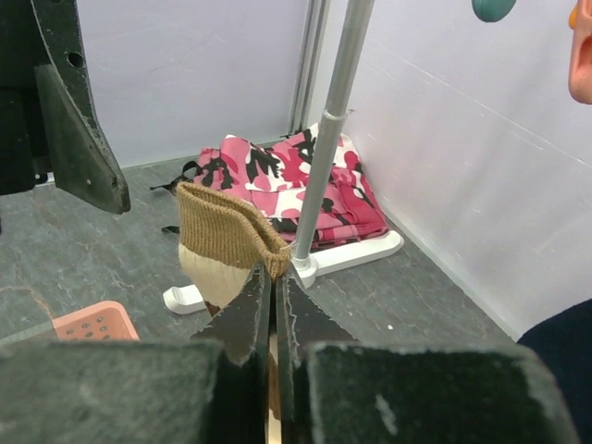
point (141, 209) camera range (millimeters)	634
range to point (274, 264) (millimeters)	128
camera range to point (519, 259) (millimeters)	561
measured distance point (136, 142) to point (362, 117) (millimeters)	442
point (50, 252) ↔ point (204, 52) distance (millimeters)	438
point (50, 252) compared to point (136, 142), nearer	point (50, 252)
